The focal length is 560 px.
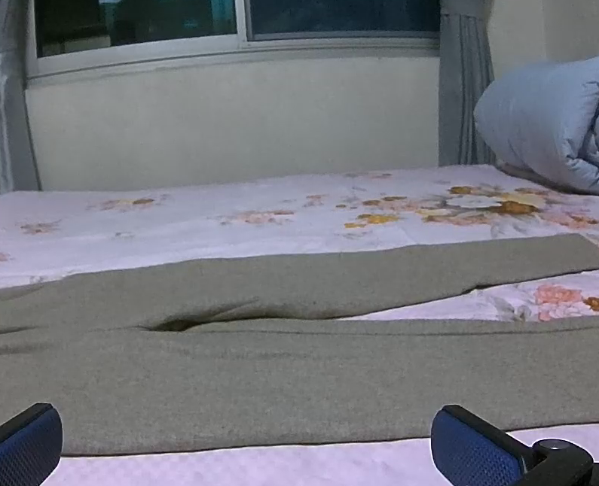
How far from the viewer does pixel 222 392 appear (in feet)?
1.360

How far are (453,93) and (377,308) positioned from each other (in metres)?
1.723

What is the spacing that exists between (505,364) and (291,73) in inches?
70.26

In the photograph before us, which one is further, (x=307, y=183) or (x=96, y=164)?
(x=96, y=164)

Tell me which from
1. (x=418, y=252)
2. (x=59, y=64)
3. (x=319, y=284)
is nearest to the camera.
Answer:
(x=319, y=284)

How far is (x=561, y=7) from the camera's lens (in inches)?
77.45

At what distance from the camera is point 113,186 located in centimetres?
202.2

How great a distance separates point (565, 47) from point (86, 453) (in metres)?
2.260

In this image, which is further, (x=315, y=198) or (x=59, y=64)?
(x=59, y=64)

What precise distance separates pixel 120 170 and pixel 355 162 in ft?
2.908

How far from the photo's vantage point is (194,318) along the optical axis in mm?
547

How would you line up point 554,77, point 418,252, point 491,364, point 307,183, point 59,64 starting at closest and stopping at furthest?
1. point 491,364
2. point 418,252
3. point 554,77
4. point 307,183
5. point 59,64

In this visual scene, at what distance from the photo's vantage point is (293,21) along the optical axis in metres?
2.085

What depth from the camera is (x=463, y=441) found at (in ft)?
0.395

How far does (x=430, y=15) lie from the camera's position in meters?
2.152

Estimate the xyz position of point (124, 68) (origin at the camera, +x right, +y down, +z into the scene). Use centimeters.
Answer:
(-64.0, -66.0, 197.1)

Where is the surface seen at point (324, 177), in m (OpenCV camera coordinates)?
(0.068, -0.178, 1.525)

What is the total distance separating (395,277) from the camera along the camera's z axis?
0.658 metres

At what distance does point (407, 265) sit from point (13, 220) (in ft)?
3.139

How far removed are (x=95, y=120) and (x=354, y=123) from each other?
97.6 centimetres

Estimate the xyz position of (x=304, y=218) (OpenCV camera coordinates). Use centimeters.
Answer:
(0.9, -4.5, 103.8)

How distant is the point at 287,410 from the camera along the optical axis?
1.263 ft
